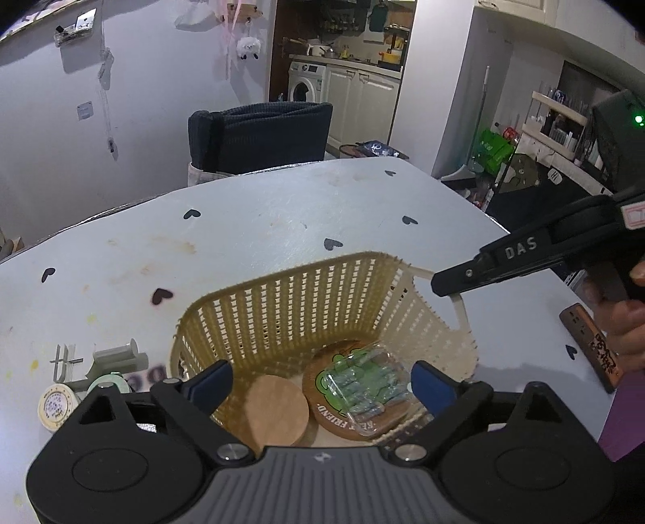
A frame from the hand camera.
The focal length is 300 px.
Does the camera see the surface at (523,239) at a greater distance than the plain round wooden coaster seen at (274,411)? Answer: No
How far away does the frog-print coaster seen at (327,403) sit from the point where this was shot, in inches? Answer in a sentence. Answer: Measured from the camera, the frog-print coaster seen at (327,403) is 9.8 in away.
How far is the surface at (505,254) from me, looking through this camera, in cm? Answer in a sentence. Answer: From the lens, the surface at (505,254) is about 15.0 cm away.
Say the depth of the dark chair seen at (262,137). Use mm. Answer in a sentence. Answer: The z-distance from the camera to the dark chair seen at (262,137) is 647 mm.
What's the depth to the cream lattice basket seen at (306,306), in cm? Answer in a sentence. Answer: Along the camera's viewing axis, the cream lattice basket seen at (306,306) is 25.6 cm out.
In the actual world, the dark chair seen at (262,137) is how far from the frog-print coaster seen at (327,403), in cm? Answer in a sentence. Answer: As the crow flies, the dark chair seen at (262,137) to the frog-print coaster seen at (327,403) is 63.7 cm.
